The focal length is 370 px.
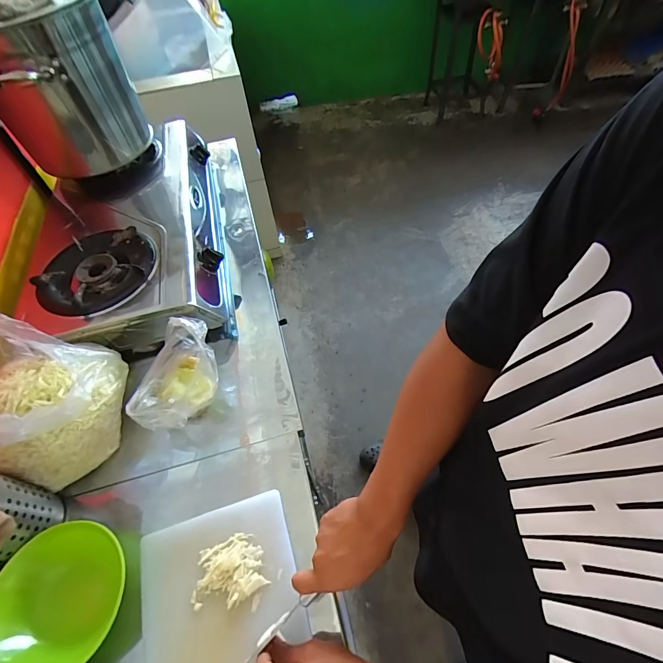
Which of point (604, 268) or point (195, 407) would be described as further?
point (195, 407)

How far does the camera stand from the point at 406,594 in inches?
44.02

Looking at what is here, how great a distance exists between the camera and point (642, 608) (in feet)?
0.715

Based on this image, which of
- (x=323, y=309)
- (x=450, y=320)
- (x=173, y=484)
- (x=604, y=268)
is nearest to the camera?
(x=604, y=268)

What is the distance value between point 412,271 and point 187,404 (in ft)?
4.552

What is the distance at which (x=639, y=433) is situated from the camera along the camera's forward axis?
0.210 meters

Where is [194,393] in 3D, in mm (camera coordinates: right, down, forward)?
(-233, 106, 626)

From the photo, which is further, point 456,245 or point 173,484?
point 456,245

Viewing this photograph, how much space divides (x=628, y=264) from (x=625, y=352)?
0.171 feet

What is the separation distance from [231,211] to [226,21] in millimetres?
653

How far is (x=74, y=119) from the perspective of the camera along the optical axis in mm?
785

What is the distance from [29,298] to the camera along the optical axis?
662 mm

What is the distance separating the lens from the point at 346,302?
67.33 inches

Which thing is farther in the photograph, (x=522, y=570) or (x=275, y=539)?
(x=275, y=539)

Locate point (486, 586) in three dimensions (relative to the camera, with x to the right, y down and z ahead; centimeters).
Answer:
(13.8, 22.6, 32.6)

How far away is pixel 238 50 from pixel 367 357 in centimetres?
208.2

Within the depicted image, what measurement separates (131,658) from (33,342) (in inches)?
18.61

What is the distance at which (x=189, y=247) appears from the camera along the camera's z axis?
0.746 m

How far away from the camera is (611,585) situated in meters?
0.238

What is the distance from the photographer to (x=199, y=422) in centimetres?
66.0

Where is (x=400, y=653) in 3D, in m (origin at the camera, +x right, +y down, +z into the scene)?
(0.196, 0.916, 1.046)

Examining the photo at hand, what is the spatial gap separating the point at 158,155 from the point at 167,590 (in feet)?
3.082

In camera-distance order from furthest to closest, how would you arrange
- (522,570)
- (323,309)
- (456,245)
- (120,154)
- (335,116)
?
(335,116)
(456,245)
(323,309)
(120,154)
(522,570)
